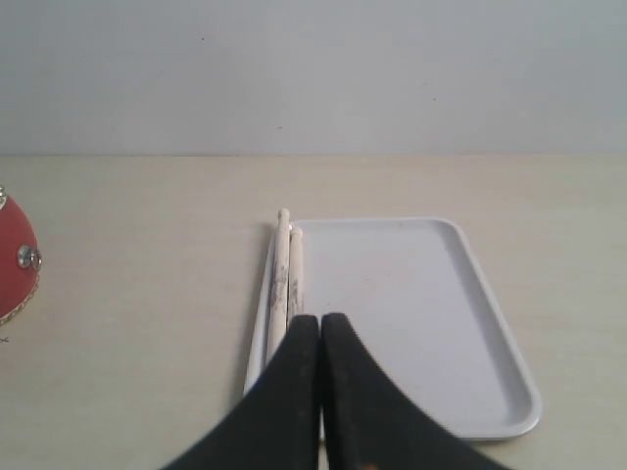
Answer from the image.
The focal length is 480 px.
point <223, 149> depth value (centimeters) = 68.0
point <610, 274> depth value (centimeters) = 43.0
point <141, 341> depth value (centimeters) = 38.2
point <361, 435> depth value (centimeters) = 6.8
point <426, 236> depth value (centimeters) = 49.0
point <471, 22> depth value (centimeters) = 55.4
